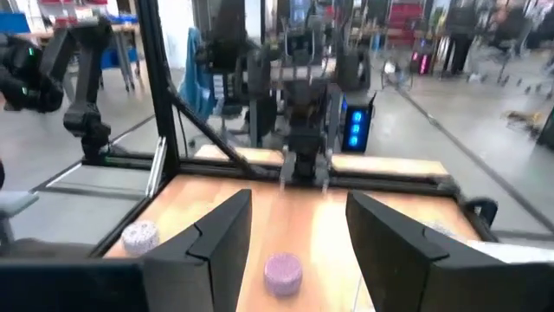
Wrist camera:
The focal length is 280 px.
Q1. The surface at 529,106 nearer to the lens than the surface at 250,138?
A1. no

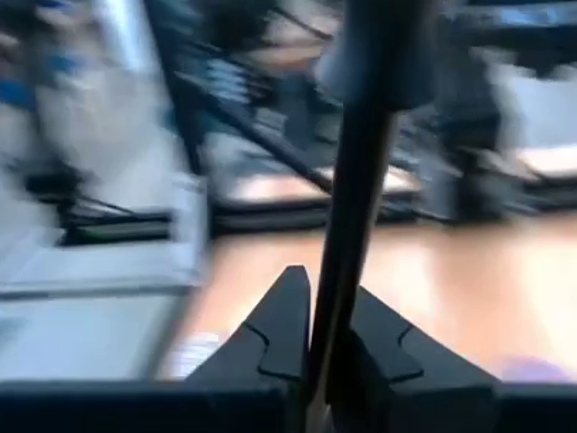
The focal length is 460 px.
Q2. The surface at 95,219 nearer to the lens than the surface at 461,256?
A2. no

